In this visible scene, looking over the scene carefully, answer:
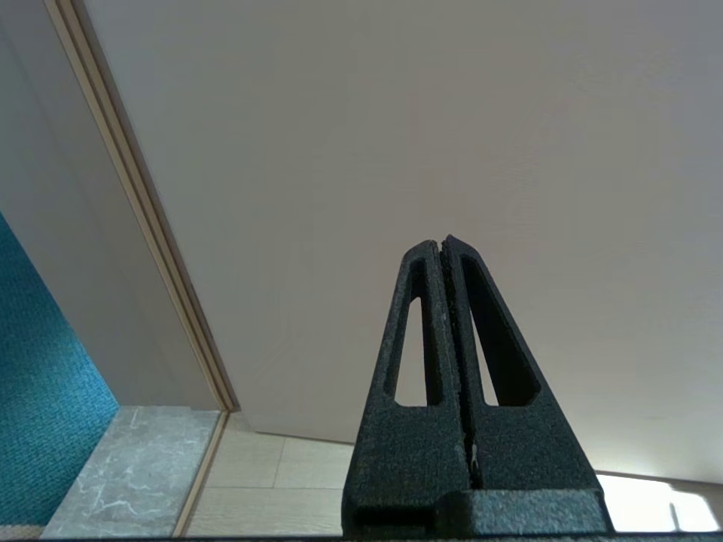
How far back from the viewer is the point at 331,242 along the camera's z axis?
68.1 centimetres

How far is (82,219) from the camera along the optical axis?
31.65 inches

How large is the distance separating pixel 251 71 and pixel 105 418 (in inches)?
35.38

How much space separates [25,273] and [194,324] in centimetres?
107.0

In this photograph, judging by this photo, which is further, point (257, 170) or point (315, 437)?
point (315, 437)

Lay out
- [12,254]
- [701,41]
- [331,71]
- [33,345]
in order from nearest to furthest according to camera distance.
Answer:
[701,41] → [331,71] → [33,345] → [12,254]

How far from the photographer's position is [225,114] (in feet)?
1.995

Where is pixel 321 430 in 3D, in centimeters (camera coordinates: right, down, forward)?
(-7.2, 30.9, 95.7)

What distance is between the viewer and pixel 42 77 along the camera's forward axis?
669 mm

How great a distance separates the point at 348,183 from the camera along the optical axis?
0.622 m

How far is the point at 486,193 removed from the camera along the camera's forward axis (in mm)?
581

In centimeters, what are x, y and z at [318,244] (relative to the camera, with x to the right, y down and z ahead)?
(-5.6, -3.6, 69.1)

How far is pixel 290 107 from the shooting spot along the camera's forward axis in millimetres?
581

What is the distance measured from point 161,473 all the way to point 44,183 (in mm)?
553

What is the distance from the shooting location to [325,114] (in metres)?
0.575

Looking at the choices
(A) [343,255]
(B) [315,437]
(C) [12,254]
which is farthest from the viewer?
(C) [12,254]

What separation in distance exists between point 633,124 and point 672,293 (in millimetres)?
239

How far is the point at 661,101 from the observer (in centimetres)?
47.4

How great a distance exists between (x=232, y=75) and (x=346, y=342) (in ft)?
1.375

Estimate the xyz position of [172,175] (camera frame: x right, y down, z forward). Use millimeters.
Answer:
(-249, -128, 681)

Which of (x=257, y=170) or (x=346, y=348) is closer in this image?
(x=257, y=170)

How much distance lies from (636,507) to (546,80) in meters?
0.726

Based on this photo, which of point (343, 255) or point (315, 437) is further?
point (315, 437)
